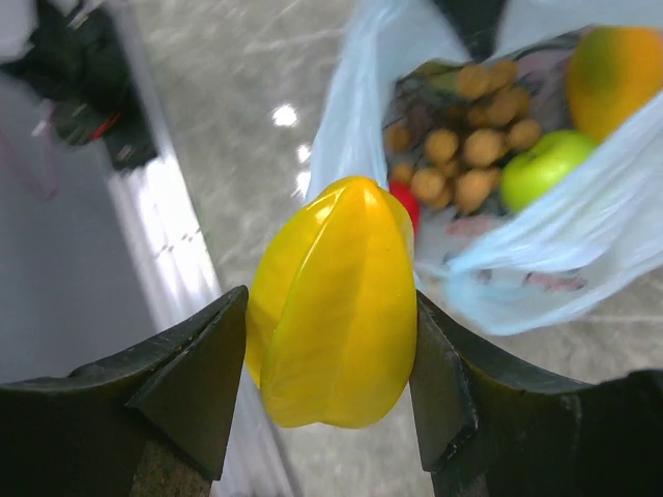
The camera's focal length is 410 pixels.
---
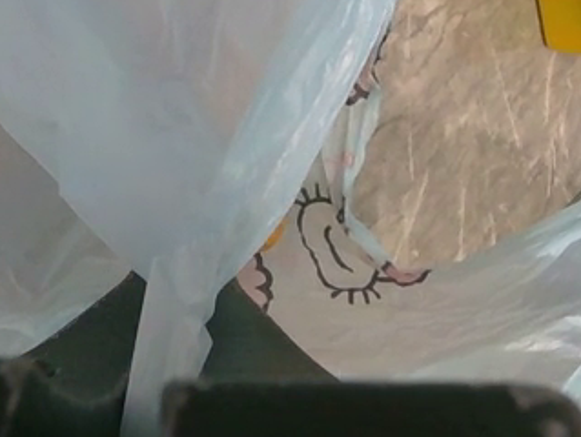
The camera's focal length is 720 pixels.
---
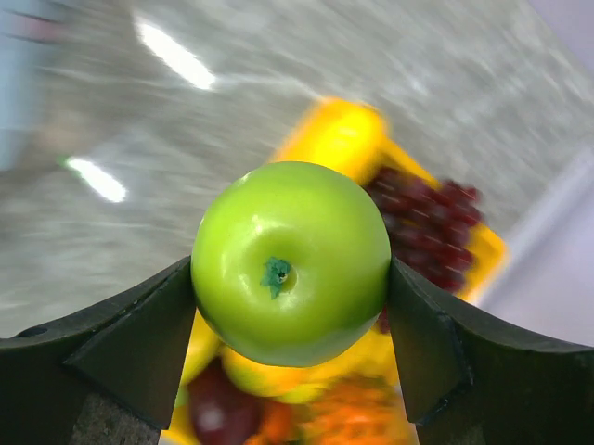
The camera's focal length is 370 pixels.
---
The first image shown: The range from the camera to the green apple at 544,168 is 308 mm.
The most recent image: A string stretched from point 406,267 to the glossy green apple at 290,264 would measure 43 mm.
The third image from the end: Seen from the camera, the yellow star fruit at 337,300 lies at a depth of 117 mm.
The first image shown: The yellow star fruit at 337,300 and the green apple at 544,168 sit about 259 mm from each other.
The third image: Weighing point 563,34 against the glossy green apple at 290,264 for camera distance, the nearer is the glossy green apple at 290,264.
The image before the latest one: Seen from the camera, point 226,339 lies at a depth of 89 mm.
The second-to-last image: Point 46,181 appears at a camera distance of 276 mm.
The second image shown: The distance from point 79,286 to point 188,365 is 225 mm.
